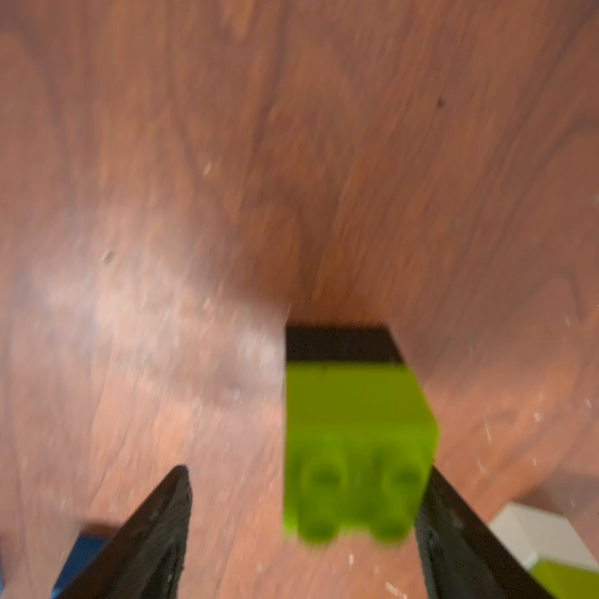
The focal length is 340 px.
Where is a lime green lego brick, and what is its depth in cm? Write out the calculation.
Position in the image: (363, 427)
Edges: (285, 452), (434, 455)
Size in pixels = √((434 − 285)² + (455 − 452)²) = 149 px
Actual size ≈ 3.0 cm
Distance from the camera = focal length × actual size ÷ size in pixels = 340 × 3.0 ÷ 149 = 6.8 cm
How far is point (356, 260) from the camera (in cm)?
9.2
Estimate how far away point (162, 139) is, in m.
0.078
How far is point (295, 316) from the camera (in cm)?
9.8
